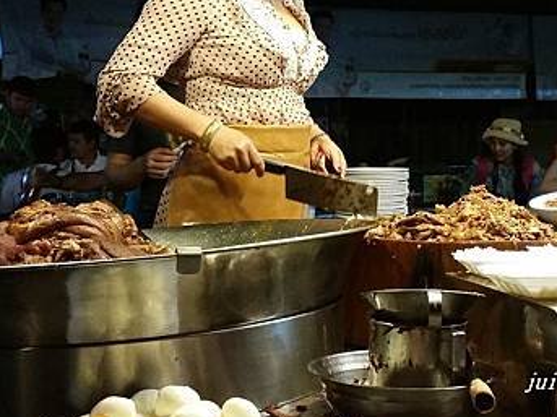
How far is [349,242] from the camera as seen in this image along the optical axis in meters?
2.34

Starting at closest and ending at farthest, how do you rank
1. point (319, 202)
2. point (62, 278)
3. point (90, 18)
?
1. point (62, 278)
2. point (319, 202)
3. point (90, 18)

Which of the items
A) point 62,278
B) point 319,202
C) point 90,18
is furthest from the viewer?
point 90,18

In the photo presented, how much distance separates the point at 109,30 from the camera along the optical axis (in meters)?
8.86

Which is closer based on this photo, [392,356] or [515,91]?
[392,356]

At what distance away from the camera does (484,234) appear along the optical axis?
2469 mm

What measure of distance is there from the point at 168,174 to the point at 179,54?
48cm

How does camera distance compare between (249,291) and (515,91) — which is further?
(515,91)

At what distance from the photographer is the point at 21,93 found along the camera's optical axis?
7.84 metres

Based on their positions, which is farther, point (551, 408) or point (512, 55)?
point (512, 55)

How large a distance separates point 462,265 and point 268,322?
448 millimetres

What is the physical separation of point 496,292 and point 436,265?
13.1 inches

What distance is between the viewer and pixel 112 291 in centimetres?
188

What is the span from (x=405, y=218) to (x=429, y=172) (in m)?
7.21

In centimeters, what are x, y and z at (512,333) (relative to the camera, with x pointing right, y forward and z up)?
(49, 210, -26)

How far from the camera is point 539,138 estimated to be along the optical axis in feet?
33.6

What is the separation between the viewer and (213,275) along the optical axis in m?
1.99

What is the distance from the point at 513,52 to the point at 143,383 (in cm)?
877

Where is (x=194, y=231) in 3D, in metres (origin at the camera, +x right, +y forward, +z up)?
(-0.22, 2.70, -0.06)

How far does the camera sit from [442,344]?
190 centimetres

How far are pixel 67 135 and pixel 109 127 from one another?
4.77 m

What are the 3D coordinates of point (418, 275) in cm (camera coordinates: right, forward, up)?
(34, 245, -16)

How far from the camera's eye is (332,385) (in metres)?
1.96
